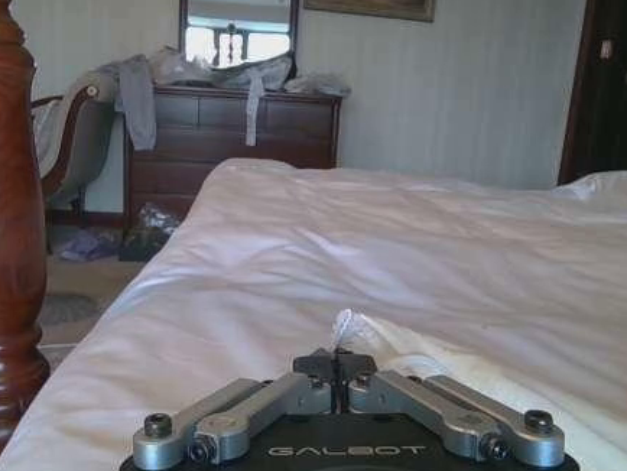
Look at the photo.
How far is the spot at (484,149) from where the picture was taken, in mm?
Close to 3751 mm.
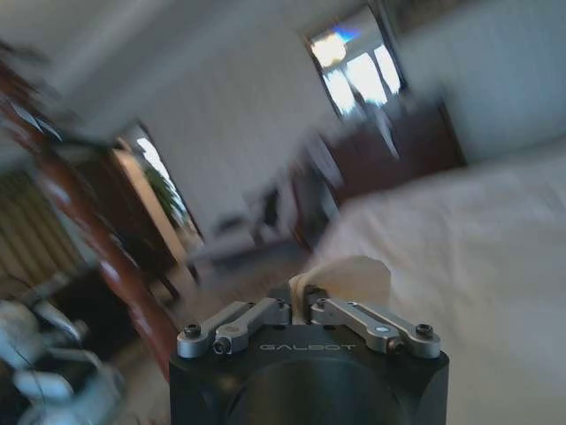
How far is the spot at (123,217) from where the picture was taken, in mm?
Close to 4930 mm.
